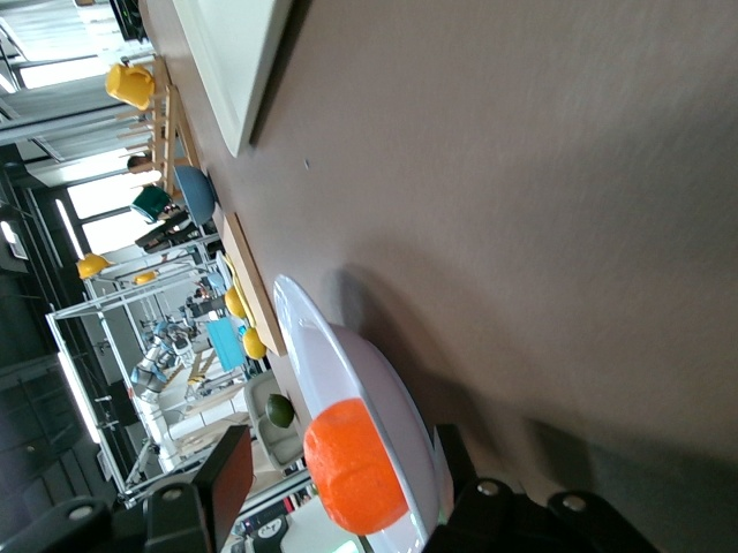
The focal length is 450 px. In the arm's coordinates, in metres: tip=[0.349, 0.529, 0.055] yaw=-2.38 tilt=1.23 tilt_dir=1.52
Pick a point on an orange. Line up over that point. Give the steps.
Orange: pixel (347, 457)
Going straight down, the gripper lands at: (460, 383)
Offset right in the picture ≈ -0.019 m
Offset up in the picture ≈ -0.070 m
Picture right, in the arm's axes = (cos(yaw), sin(yaw)) = (cos(-2.38), sin(-2.38)) = (-0.724, -0.690)
Picture up, in the arm's axes = (-sin(yaw), cos(yaw)) = (0.690, -0.724)
Move = offset right × picture right + offset up × picture up = -0.019 × (-0.724, -0.690) + (-0.070) × (0.690, -0.724) = (-0.035, 0.064) m
Target = tip + move = (0.349, 0.529) + (-0.035, 0.064) = (0.314, 0.593) m
Length of the move = √((-0.035)² + 0.064²) = 0.073 m
Already lined up (within 0.02 m)? 0.073 ≥ 0.02, so no
